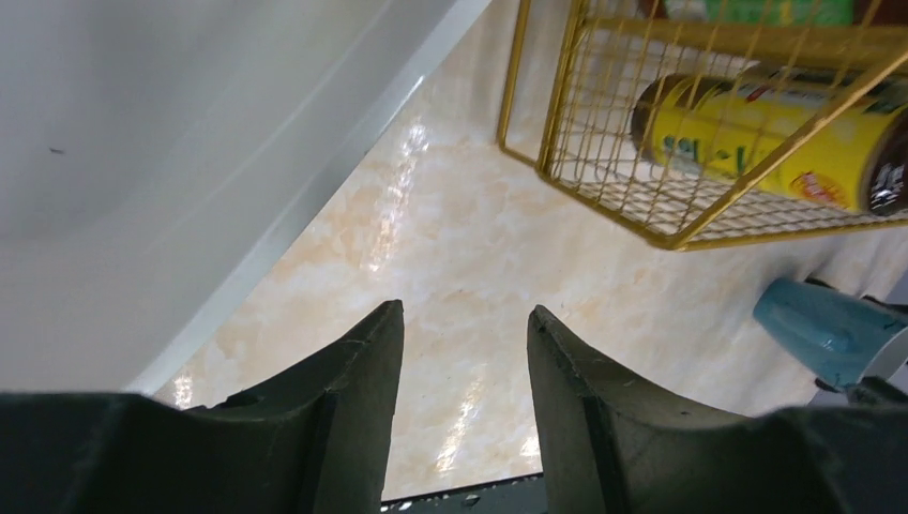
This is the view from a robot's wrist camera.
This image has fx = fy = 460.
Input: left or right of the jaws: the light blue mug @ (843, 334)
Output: It's right for the light blue mug @ (843, 334).
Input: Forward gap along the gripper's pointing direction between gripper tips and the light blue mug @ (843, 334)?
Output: Still 4.6 in.
